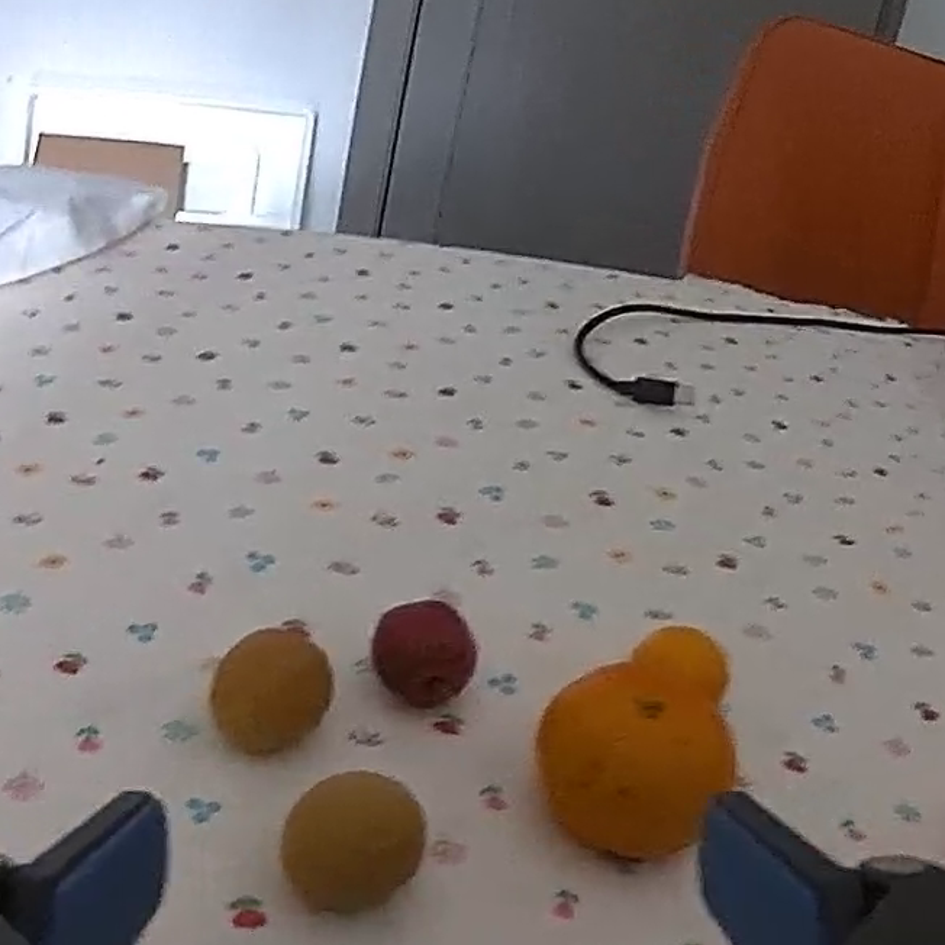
An arm moving in from the image's right side grabs the first object it reaches horizontally. Which is it, the big orange near (635, 747) or the kiwi near (352, 841)? -> The big orange
If objects in the photo were listed from top to bottom, which of the dark red fruit near (425, 652) or the kiwi near (352, 841) would come earlier? -> The dark red fruit
In top-left-origin pixel coordinates, would checking whether the y of the kiwi near (352, 841) is below the y of the dark red fruit near (425, 652) numerically return true? -> No
If the big orange near (635, 747) were nudged slightly to the right from the camera's view, would the big orange near (635, 747) and the kiwi near (352, 841) end up further apart or closer together? -> Further apart
